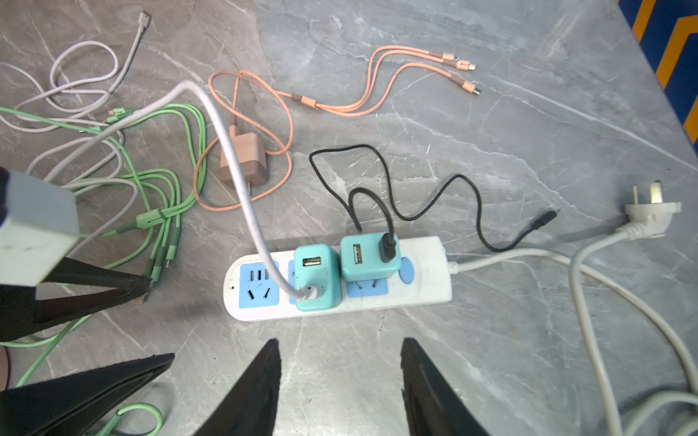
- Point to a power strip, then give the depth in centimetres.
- (426, 264), 20.3 cm
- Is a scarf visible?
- Nope
